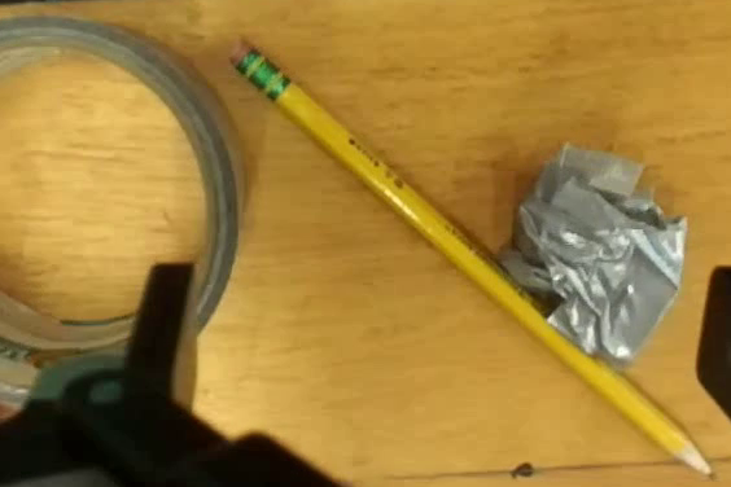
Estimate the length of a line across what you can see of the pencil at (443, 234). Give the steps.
True size ≈ 18.2 cm
Opposite edges: (236, 49), (712, 475)
Size in the image = √((712 - 236)² + (475 - 49)²) = 639 px
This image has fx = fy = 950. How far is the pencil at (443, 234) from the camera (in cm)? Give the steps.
Distance = focal length × true size / size in the image = 950 × 18.2 / 639 = 27.1 cm
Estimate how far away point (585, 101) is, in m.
0.265
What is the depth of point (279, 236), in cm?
26.9
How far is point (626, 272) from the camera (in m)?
0.247
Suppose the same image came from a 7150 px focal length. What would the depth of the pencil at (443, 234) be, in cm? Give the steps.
Distance = focal length × true size / size in the image = 7150 × 18.2 / 639 = 203.6 cm
